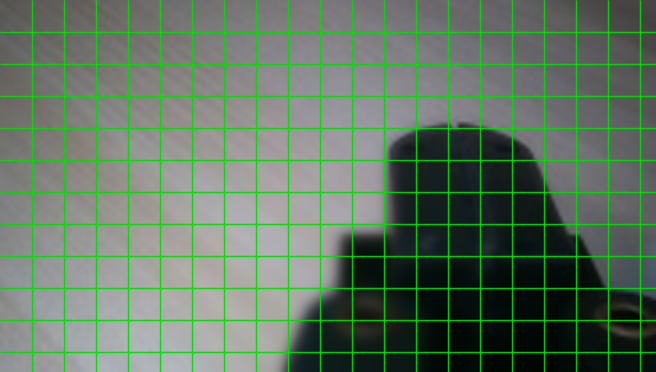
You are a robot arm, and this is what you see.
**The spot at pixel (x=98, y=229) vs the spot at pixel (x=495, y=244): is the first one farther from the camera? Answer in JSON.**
{"answer": true}

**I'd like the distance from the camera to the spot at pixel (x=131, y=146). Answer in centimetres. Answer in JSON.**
{"answer_cm": 15.4}

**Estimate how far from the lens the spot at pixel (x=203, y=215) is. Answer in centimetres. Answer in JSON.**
{"answer_cm": 14.5}

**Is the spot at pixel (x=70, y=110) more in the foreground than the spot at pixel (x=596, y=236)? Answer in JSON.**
{"answer": false}

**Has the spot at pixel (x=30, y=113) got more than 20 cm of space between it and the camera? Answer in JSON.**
{"answer": false}

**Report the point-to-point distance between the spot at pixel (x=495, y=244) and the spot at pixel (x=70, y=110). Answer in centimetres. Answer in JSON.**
{"answer_cm": 11.1}

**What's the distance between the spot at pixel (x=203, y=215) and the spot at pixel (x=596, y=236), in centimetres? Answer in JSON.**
{"answer_cm": 6.9}

